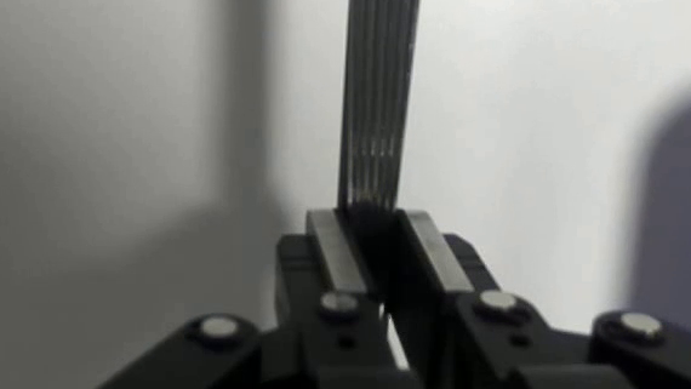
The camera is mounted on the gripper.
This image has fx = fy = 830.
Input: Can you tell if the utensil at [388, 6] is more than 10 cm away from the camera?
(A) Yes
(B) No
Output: A
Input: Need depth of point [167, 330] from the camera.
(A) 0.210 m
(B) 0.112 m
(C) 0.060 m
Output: A
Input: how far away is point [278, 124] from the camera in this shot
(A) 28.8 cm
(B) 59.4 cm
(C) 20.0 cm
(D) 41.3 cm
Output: C
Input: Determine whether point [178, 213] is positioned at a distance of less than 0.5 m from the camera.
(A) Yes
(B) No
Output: A
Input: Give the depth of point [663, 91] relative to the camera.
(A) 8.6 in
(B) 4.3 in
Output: A
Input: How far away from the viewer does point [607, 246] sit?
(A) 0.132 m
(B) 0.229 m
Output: B
